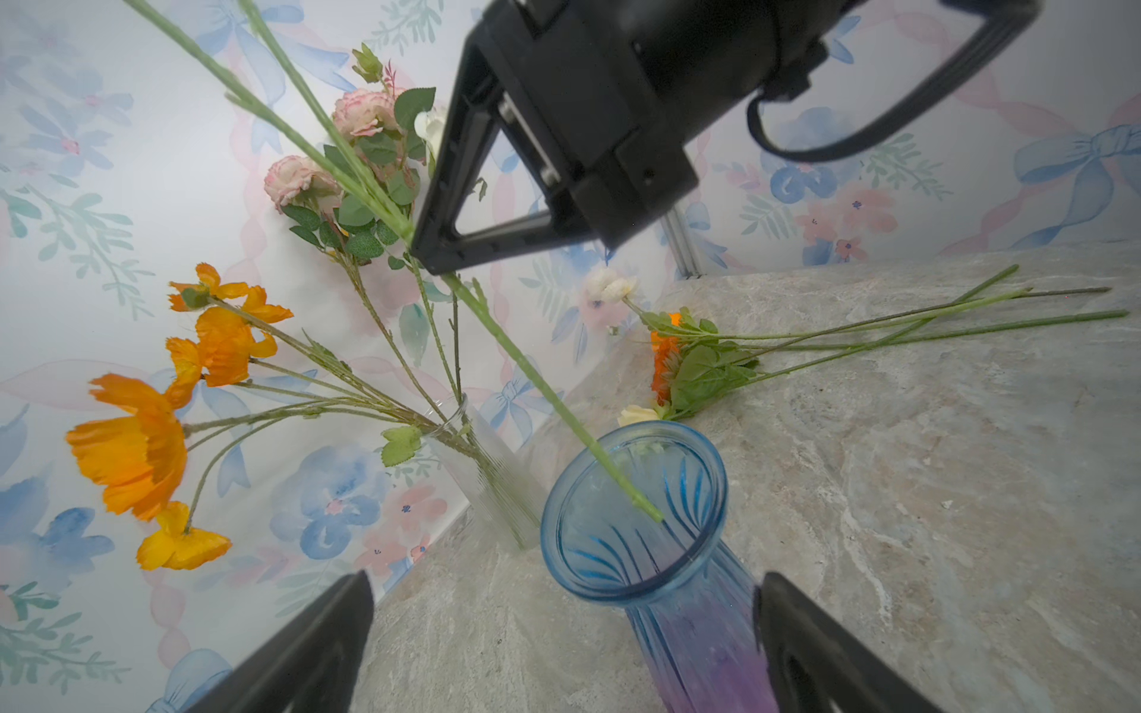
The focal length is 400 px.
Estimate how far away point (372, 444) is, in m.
0.592
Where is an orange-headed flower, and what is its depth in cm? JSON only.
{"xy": [128, 451], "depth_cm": 18.7}
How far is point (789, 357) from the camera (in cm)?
53.9
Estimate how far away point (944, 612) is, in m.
0.279
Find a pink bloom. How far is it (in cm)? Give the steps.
Pixel: (362, 112)
Endpoints: (359, 89), (369, 135)
Size in the image = √((369 - 359)² + (135 - 89)²) = 47 px
Real size ≈ 4.6 cm
Distance = focal length · real size / size in the image = 400 · 4.6 / 47 = 39.1 cm
